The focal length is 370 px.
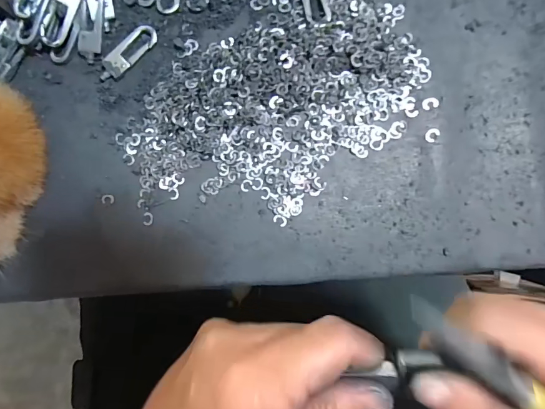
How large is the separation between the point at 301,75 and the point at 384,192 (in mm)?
86

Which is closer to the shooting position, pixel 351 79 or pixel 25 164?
pixel 25 164

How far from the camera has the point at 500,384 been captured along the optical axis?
14.3cm

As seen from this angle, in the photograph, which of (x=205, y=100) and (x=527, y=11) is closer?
(x=205, y=100)

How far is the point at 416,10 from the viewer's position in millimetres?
232

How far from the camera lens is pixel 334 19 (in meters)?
0.226

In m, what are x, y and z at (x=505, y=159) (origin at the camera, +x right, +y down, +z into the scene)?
(0.134, -0.027, 0.235)

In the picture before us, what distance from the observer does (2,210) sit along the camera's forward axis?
183mm

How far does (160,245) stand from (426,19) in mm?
213

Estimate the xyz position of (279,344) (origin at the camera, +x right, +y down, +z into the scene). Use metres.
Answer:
(0.002, 0.054, 0.149)

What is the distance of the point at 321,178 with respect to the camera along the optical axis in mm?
229

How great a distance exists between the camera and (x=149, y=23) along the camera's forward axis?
0.219 meters

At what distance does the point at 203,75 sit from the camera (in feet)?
0.704

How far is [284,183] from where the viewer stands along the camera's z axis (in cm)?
22.7

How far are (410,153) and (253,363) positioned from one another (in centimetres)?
15.5

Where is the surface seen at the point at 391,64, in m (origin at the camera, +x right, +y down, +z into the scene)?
(0.069, -0.084, 0.225)

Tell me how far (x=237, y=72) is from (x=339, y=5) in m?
0.077

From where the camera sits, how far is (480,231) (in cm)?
23.5

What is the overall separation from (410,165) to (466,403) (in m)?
0.127

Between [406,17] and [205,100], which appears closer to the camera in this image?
[205,100]

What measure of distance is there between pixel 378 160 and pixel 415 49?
70 millimetres
